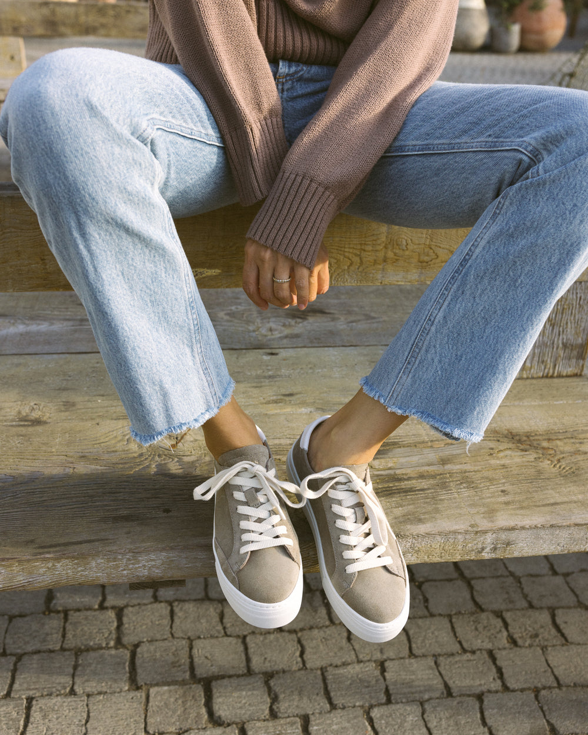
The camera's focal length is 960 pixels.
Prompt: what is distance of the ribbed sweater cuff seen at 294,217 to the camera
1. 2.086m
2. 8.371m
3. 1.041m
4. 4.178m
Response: 3.

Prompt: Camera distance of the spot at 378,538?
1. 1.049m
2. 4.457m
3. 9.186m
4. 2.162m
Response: 1.

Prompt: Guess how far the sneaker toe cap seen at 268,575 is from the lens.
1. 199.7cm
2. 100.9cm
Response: 2.

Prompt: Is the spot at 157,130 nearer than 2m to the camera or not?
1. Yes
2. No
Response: 1.

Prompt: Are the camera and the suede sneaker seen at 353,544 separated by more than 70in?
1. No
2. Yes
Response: 1.

